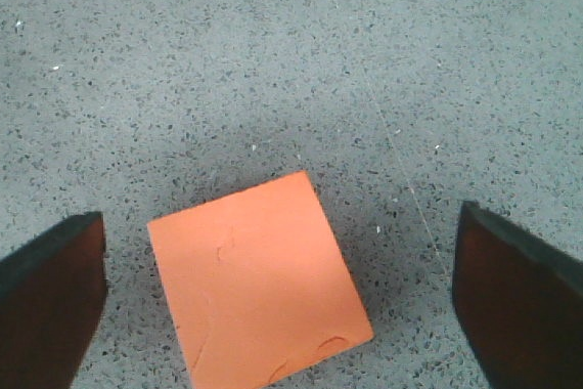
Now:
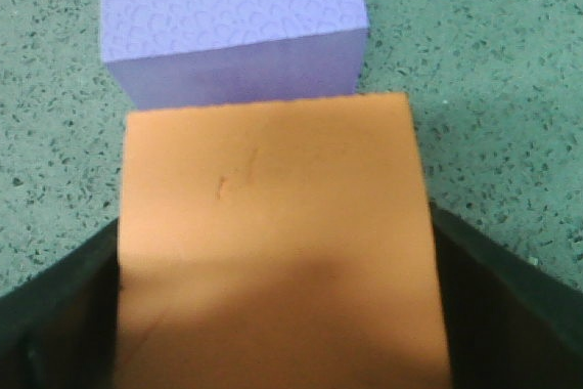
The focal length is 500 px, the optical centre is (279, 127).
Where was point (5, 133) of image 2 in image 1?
out of view
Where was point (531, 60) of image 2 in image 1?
[61, 169]
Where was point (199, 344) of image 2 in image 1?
out of view
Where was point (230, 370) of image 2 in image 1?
out of view
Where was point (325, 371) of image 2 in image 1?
out of view
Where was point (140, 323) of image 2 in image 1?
out of view
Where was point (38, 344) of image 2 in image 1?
on the gripper
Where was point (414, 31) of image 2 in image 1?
out of view
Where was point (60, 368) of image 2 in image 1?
on the gripper
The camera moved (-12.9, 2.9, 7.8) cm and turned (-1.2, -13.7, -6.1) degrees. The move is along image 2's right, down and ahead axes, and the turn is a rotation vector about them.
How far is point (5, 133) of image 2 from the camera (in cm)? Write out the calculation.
Match in image 1: out of view, so can't triangulate
Depth by eye ≈ 17.1 cm
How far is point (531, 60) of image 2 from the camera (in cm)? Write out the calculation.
Match in image 1: (61, 169)
Lens distortion: small
Corrected for the turn = (61, 169) rotated by (1.2, 13.7, 6.1) degrees = (190, 140)
Parallax in x = 190 − 531 = -341 px
Pixels from centre = 190 − 279 = -89 px
Depth = (focal length × move right − pixels from centre × move ahead) ÷ parallax = (500 × (-12.9) − (-89) × 7.8) ÷ (-341) = (-6450 − (-694.2)) ÷ (-341) = -5755.8 ÷ (-341) = 16.9 cm
